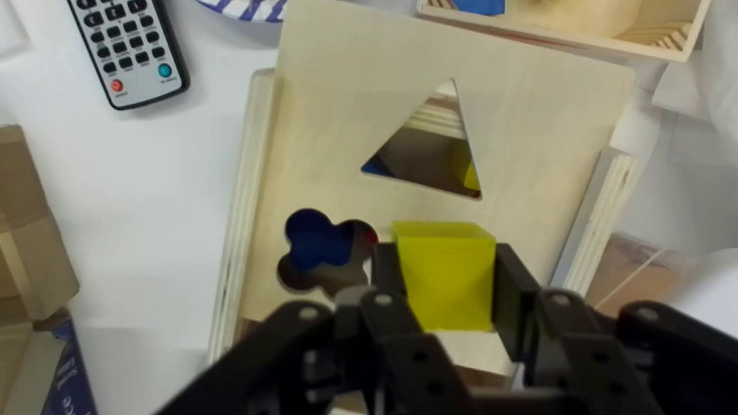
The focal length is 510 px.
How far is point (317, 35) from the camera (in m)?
0.18
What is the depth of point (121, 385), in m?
0.39
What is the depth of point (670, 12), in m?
0.26
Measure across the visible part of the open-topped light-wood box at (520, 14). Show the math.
Real size ≈ 13.2 cm
Edges: (419, 14), (704, 14)
Size in the image = 704 − 419 = 285 px
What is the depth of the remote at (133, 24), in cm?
30.0
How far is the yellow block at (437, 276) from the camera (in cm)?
14.9
